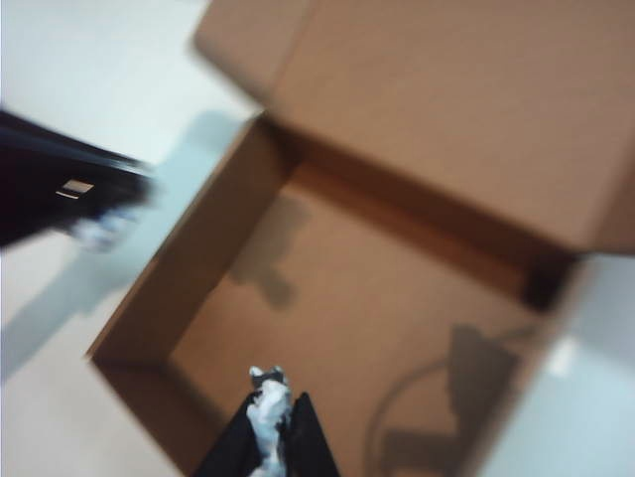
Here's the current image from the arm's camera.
Q1. Quick one: depth of the box at x=417, y=299? Reply in plain English.
A1. The box at x=417, y=299 lies at roughly 26 centimeters from the camera.

Q2. If I'm looking through this camera, how far away is point x=418, y=218? Reply in plain English.
A2. The image puts point x=418, y=218 at a depth of 27 centimeters.

Q3. Please compute the straight-line distance between point x=252, y=278 and the box at x=417, y=299. Reply in plain English.
A3. The direct distance between point x=252, y=278 and the box at x=417, y=299 works out to 12 centimeters.

Q4. How far apart are point x=395, y=217 and point x=39, y=305 in real space, point to point? Reply in plain English.
A4. The actual distance between point x=395, y=217 and point x=39, y=305 is close to 32 centimeters.

